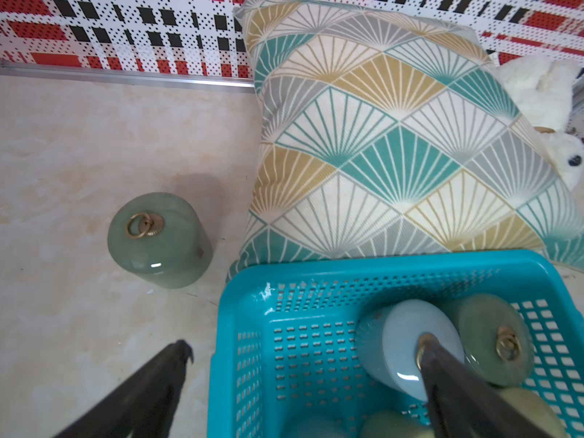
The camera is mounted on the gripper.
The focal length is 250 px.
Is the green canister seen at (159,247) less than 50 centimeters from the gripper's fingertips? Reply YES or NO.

YES

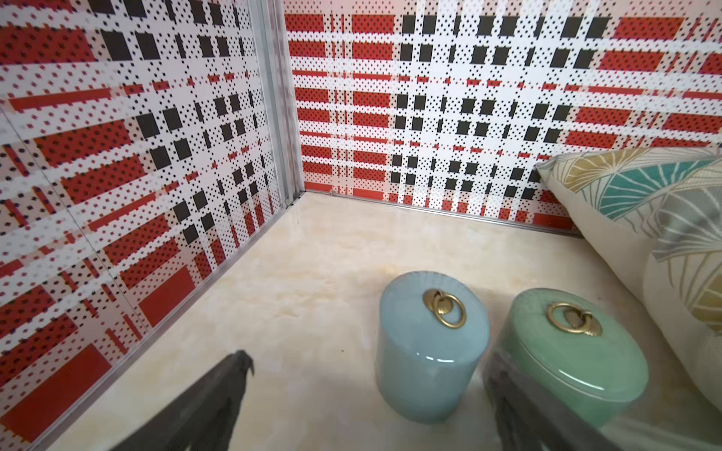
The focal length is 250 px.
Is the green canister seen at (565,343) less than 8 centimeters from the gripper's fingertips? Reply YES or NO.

NO

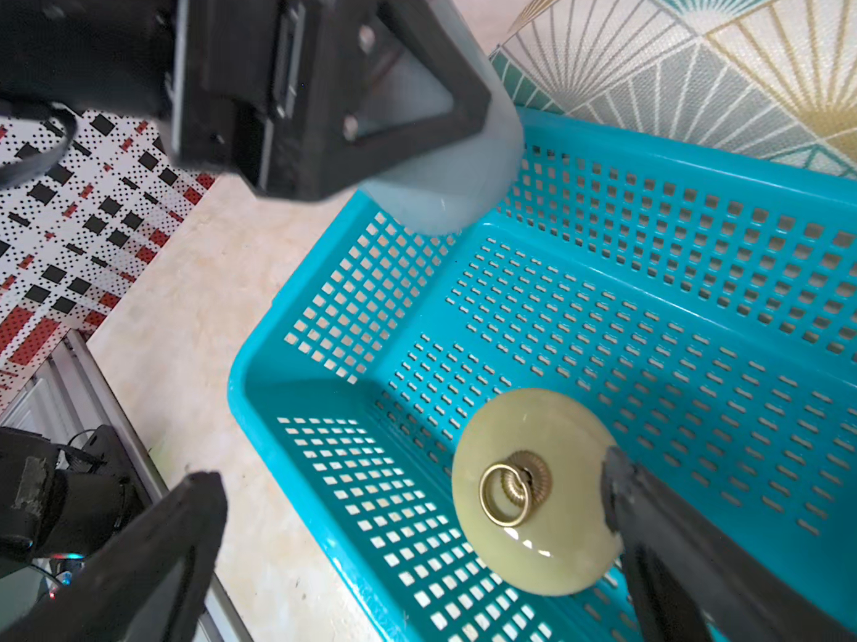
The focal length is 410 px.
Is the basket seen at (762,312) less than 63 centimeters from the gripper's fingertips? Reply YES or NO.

YES

